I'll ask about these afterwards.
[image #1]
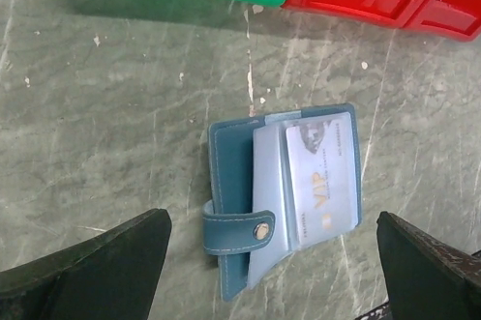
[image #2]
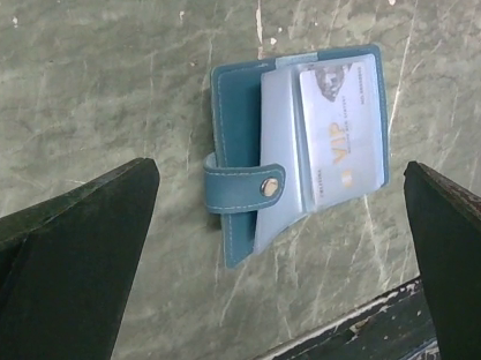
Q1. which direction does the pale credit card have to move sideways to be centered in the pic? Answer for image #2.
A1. left

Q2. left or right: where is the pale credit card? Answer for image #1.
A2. right

